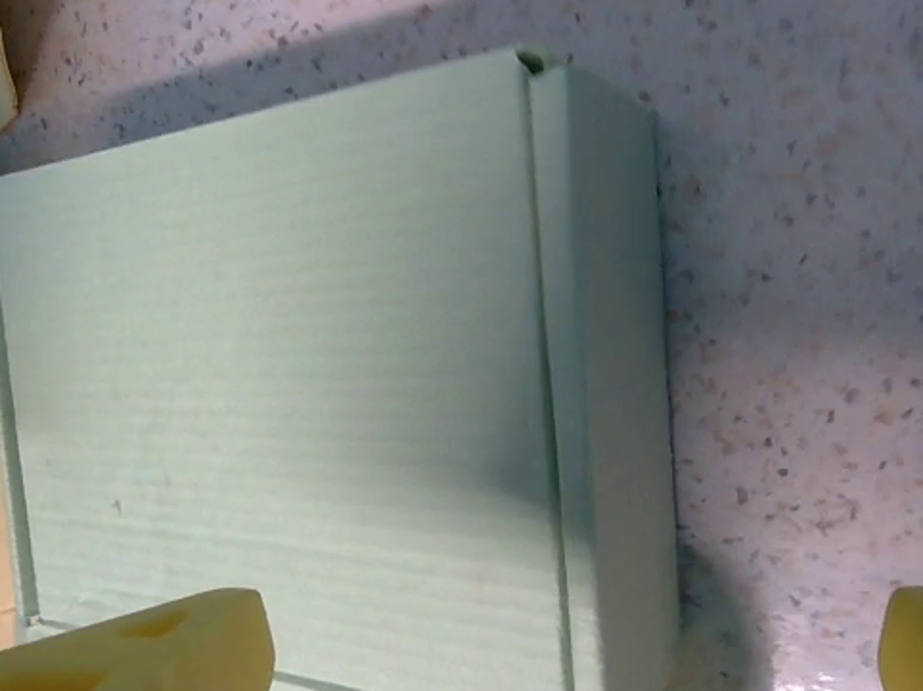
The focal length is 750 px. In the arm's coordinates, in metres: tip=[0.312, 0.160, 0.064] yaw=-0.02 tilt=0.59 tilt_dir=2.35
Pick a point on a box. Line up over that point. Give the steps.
Box: at (326, 349)
Going straight down, the gripper lands at: (635, 567)
Gap right in the image ~ -0.052 m
Gap up in the image ~ 0.033 m
Image right, in the arm's axes = (cos(yaw), sin(yaw)) = (cos(-0.02), sin(-0.02)) = (1.000, -0.020)
Image up, in the arm's axes = (-sin(yaw), cos(yaw)) = (0.020, 1.000)
Move = gap right * image right + gap up * image up = -0.052 * (1.000, -0.020) + 0.033 * (0.020, 1.000) = (-0.051, 0.034) m
Goal = tip + move = (0.312, 0.160) + (-0.051, 0.034) = (0.261, 0.194) m
Distance to move = sqrt((-0.051)**2 + 0.034**2) = 0.061 m
Lined up to begin with (within 0.02 m)? 0.061 >= 0.02, so no
